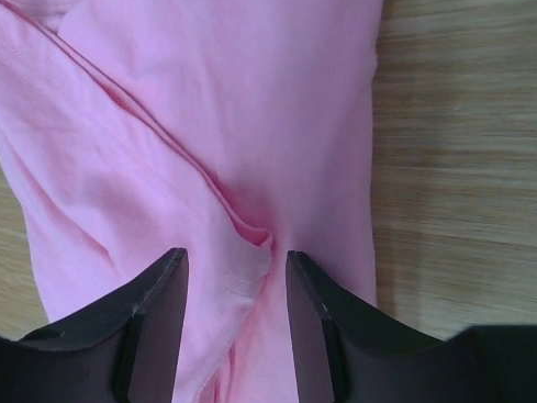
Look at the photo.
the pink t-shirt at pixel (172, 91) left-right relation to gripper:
left
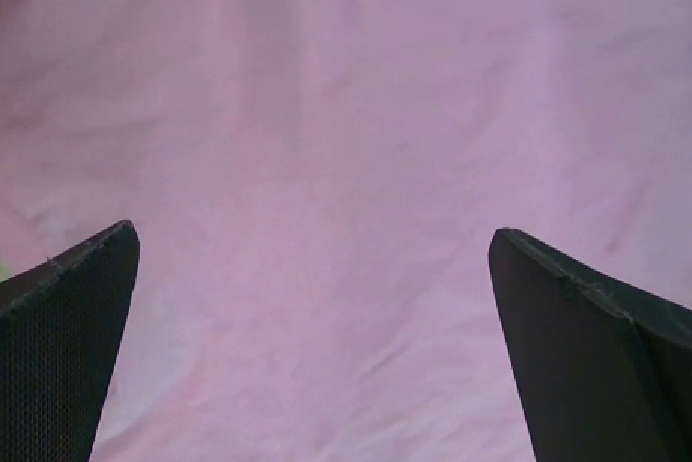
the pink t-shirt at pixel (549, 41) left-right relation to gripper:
right
